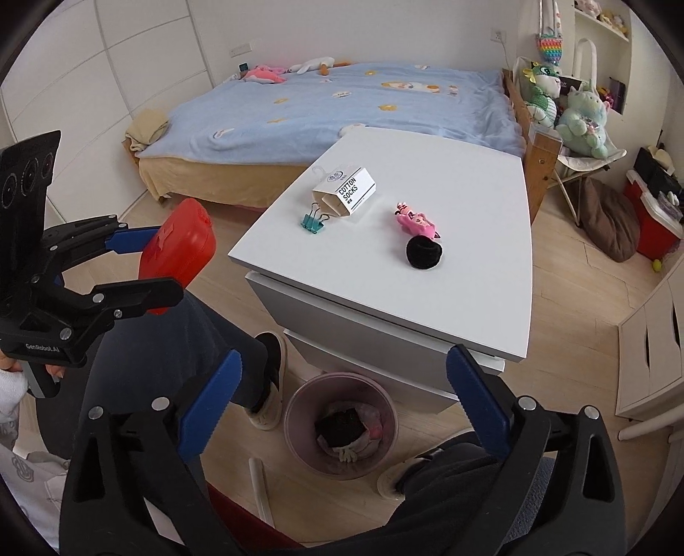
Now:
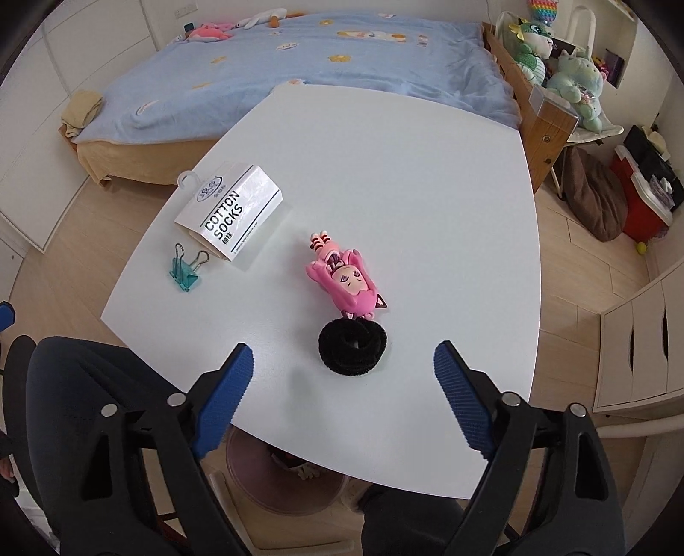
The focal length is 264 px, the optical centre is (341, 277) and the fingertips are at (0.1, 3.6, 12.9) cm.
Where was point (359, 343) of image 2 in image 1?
[428, 246]
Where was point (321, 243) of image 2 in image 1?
[402, 208]
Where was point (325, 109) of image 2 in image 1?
[391, 144]
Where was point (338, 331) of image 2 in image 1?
[416, 241]
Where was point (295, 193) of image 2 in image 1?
[381, 188]
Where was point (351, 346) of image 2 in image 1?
[424, 248]
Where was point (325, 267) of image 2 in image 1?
[407, 216]
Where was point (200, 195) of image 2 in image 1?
[329, 179]
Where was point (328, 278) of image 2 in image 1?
[409, 220]
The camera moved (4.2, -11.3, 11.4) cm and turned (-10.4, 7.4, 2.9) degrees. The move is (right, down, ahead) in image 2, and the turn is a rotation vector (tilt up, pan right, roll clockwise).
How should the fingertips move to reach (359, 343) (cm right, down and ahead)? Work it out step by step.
Same point in image 1: (428, 246)
Lens distortion: small
Without the rotation = (428, 246) rotated by (10.4, -7.4, -2.9) degrees = (391, 194)
Parallax in y = 194 - 343 = -149 px
Pixels from centre = 194 - 277 = -83 px
Depth = (focal length · move down - pixels from centre · move ahead) / parallax = (264 · (-11.3) - (-83) · 11.4) / (-149) = (-2983.2 - (-946.2)) / (-149) = -2037 / (-149) = 13.7 cm
Right of the camera = (x - centre x) · depth / focal length = (359 - 341) · 13.7 / 264 = 0.9 cm
Down from the camera = (y - centre y) · depth / focal length = (343 - 277) · 13.7 / 264 = 3.4 cm
From the fingertips = (right, down, depth) - fingertips = (0.9, 3.4, 13.7) - (0.1, 3.6, 12.9) = (0.8, -0.2, 0.8) cm
If I closed now, would that point be between the fingertips? maybe
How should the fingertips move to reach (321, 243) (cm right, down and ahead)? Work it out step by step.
Same point in image 1: (402, 208)
Lens distortion: small
Without the rotation = (402, 208) rotated by (10.4, -7.4, -2.9) degrees = (365, 153)
Parallax in y = 153 - 243 = -90 px
Pixels from centre = 153 - 277 = -124 px
Depth = (focal length · move down - pixels from centre · move ahead) / parallax = (264 · (-11.3) - (-124) · 11.4) / (-90) = (-2983.2 - (-1413.6)) / (-90) = -1569.6 / (-90) = 17.4 cm
Right of the camera = (x - centre x) · depth / focal length = (321 - 341) · 17.4 / 264 = -1.3 cm
Down from the camera = (y - centre y) · depth / focal length = (243 - 277) · 17.4 / 264 = -2.2 cm
From the fingertips = (right, down, depth) - fingertips = (-1.3, -2.2, 17.4) - (0.1, 3.6, 12.9) = (-1.4, -5.8, 4.5) cm
If I closed now, would that point be between the fingertips? no
